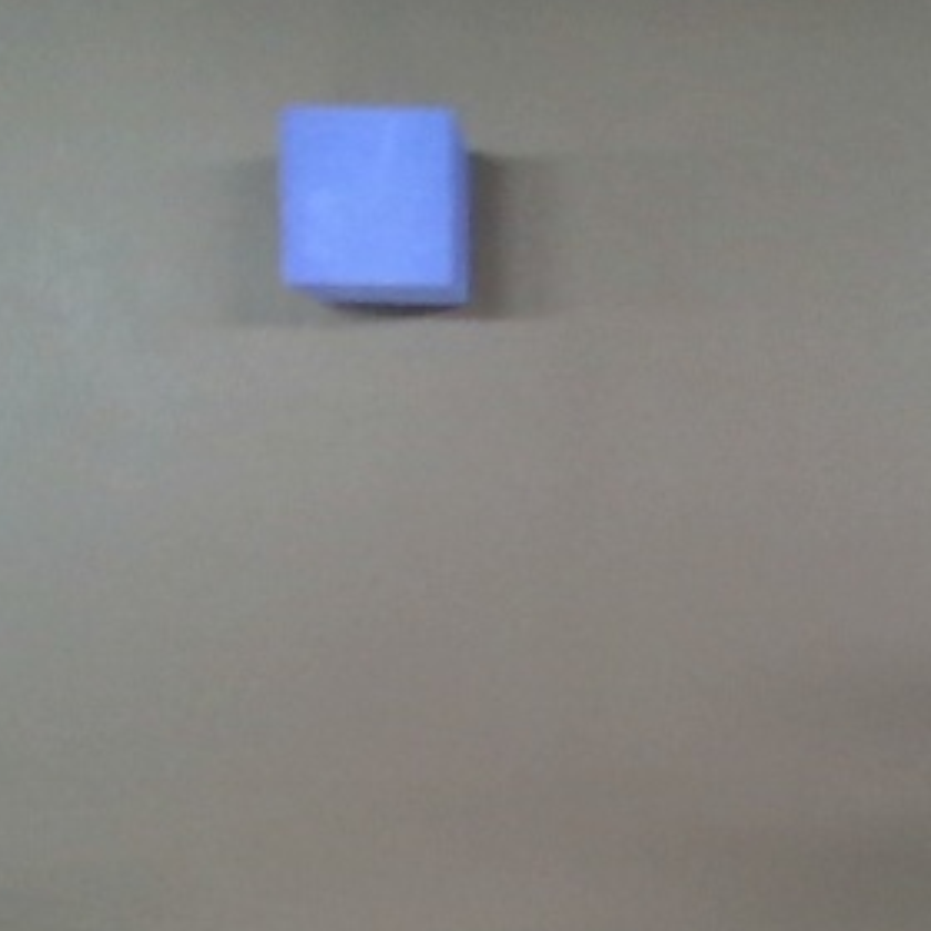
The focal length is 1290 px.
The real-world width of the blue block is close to 0.065 metres.
